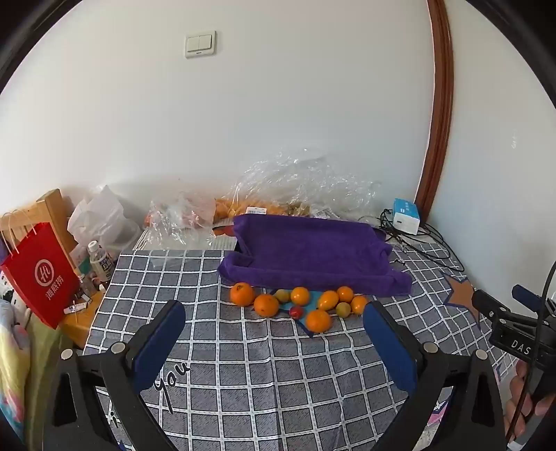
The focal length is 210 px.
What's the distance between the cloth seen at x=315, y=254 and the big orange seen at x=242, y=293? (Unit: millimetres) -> ~203 mm
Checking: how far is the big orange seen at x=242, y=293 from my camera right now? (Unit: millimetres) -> ~343 mm
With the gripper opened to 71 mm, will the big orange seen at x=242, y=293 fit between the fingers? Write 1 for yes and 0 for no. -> 1
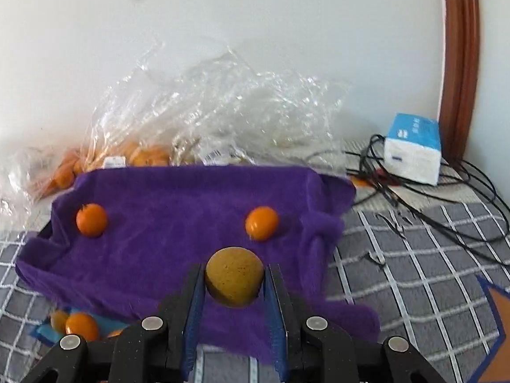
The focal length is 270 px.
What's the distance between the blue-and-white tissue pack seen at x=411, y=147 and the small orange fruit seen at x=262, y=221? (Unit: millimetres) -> ~241 mm
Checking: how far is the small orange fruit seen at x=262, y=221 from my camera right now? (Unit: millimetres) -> ~269 mm
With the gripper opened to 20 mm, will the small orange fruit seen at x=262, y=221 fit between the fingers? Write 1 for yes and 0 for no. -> 0
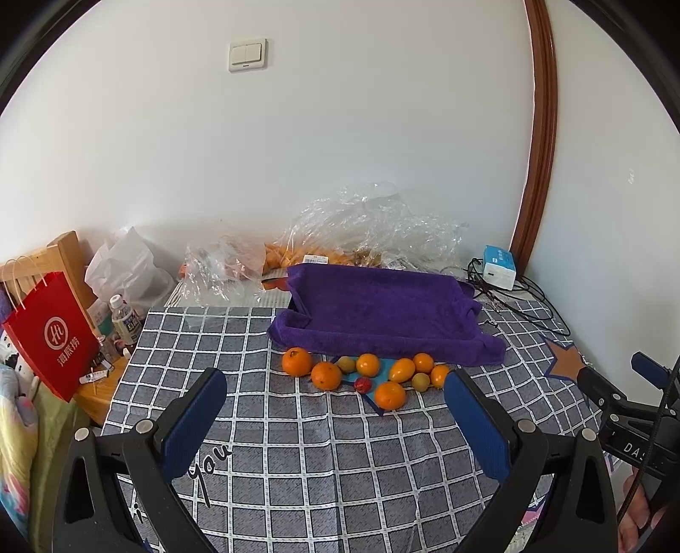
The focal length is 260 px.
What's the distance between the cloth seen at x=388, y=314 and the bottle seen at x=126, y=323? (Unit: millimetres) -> ~548 mm
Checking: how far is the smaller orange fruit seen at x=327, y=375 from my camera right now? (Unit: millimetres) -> ~330 mm
